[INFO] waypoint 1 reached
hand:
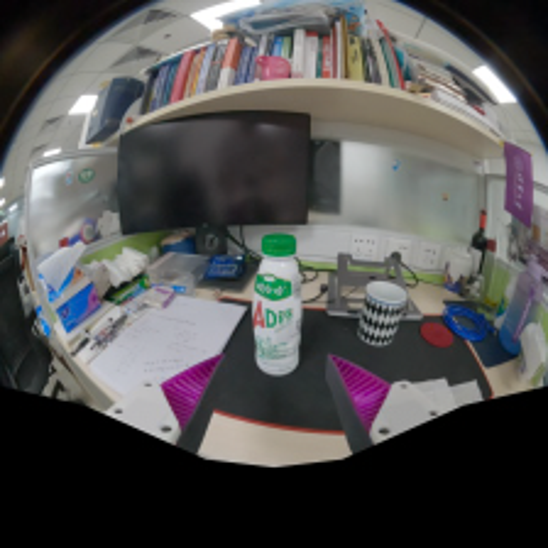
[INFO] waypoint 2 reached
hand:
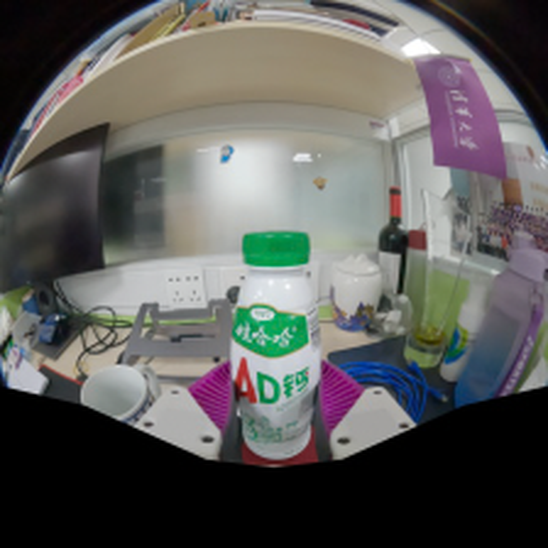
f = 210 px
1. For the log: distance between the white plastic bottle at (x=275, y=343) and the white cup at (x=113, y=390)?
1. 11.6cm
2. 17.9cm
2
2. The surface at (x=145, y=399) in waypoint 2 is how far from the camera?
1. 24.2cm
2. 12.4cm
2
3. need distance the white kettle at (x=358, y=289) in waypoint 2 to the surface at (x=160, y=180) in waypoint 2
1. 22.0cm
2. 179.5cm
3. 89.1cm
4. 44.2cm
4
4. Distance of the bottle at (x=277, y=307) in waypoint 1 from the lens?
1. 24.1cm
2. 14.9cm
1
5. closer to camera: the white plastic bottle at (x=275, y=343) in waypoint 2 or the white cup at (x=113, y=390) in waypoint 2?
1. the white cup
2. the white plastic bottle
2
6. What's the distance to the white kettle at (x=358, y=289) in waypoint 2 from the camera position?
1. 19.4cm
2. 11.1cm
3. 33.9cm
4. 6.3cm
3
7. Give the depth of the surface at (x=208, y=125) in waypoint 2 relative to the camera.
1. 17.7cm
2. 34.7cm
2
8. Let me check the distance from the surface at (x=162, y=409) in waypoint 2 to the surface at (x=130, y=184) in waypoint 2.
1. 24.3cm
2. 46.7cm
2
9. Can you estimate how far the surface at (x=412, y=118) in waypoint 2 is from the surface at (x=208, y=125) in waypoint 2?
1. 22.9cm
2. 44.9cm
2
